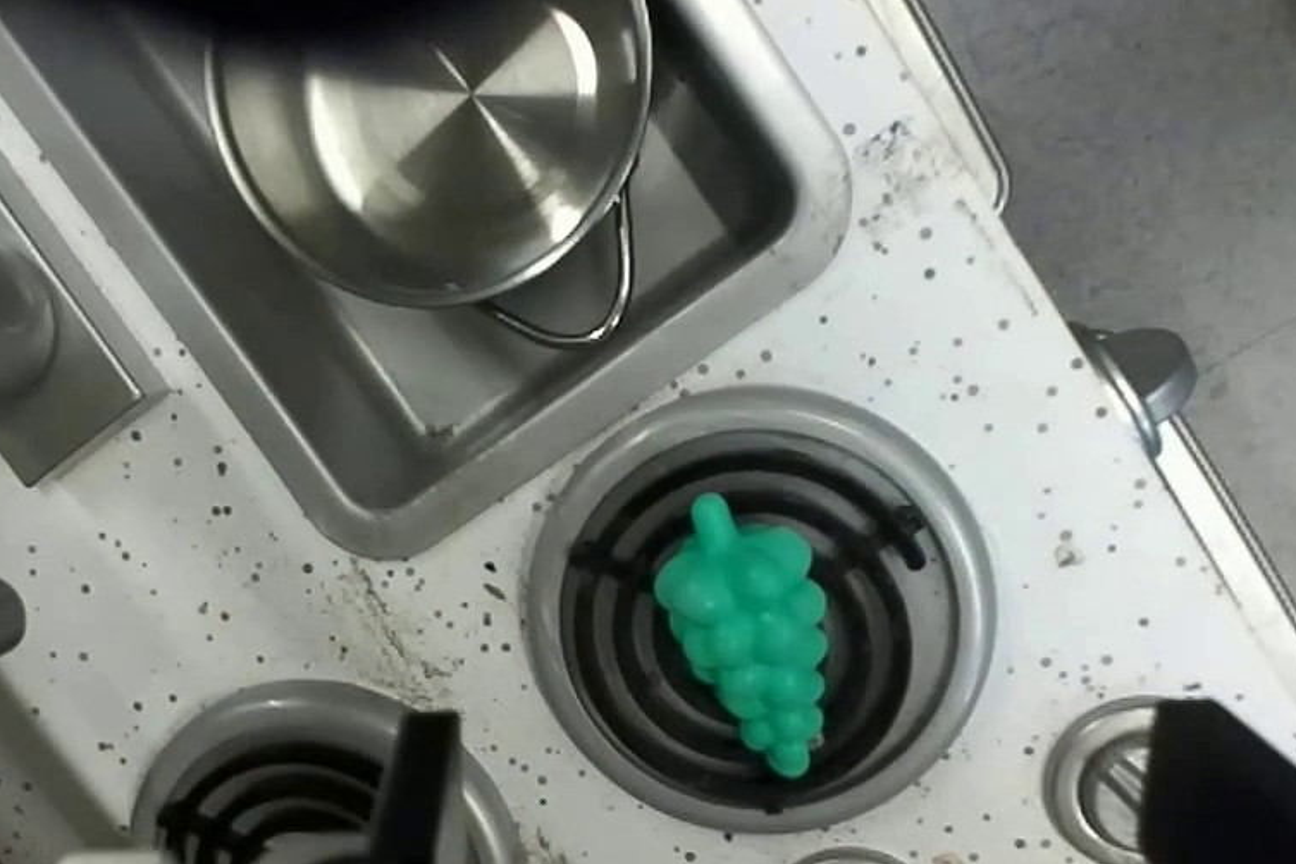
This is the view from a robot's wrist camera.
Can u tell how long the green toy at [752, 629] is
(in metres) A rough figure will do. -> ~0.08 metres
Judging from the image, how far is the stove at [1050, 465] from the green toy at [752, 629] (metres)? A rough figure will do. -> ~0.10 metres
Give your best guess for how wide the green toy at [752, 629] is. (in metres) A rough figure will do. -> ~0.04 metres
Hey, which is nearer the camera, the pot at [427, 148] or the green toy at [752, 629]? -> the green toy
